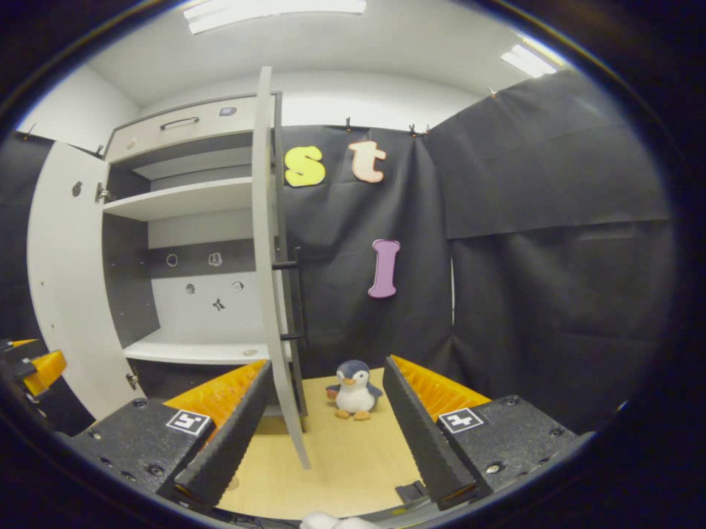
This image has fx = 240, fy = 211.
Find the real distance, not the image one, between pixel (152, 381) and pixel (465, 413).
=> 86.8cm.
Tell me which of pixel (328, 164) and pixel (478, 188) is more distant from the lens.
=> Pixel (328, 164).
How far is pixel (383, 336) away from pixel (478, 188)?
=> 92.5cm.
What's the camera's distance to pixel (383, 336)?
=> 115.4cm.
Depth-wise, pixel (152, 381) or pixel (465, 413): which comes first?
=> Pixel (465, 413).
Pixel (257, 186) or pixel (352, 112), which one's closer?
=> Pixel (257, 186).
